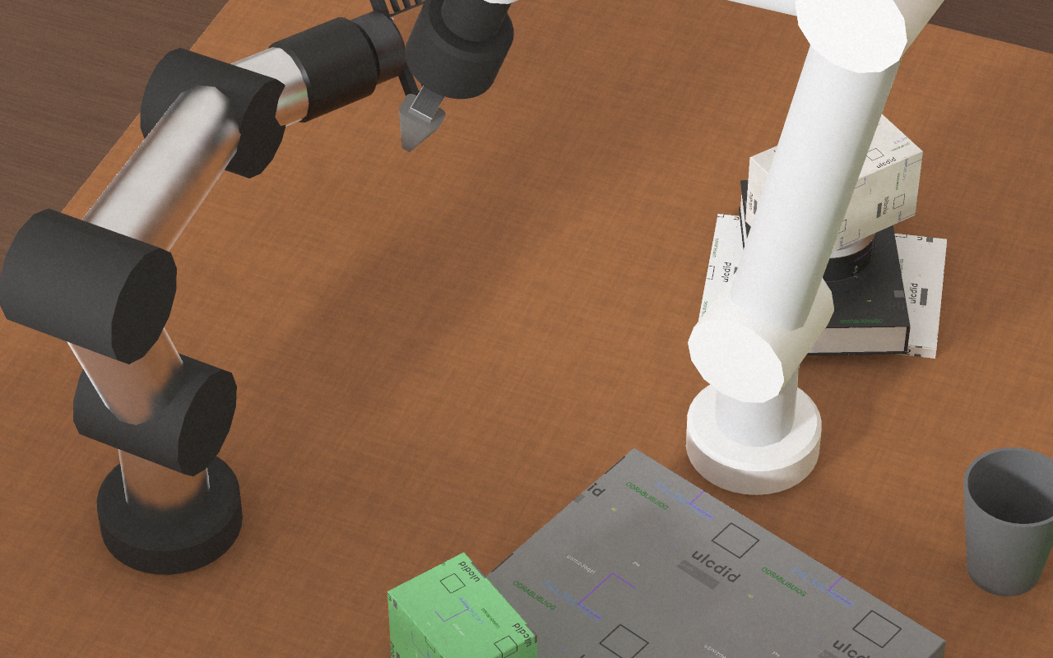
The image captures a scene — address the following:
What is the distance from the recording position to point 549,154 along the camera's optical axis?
249.8 cm

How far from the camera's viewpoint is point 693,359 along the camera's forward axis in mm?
2144

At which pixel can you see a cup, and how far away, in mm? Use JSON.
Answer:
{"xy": [1008, 519], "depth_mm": 2155}

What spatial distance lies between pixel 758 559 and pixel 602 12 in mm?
732

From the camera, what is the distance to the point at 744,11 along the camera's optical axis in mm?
2642

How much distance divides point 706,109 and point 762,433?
451 mm

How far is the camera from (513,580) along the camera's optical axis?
6.799 feet

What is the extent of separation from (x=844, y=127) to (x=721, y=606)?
0.37m

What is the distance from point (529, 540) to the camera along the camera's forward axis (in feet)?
6.89

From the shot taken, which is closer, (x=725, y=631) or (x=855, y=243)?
(x=725, y=631)

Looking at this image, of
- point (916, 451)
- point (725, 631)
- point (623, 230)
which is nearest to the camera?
point (725, 631)

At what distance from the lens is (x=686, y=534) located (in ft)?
6.90

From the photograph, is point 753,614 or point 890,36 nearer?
point 890,36

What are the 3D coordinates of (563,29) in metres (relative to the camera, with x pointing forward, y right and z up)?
(2.625, 0.034, 0.278)

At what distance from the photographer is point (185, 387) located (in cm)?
204.9

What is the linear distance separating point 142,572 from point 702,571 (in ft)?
1.41

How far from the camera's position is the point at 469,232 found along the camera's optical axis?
2426 mm

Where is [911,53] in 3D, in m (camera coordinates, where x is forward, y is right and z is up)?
(2.597, 0.353, 0.253)
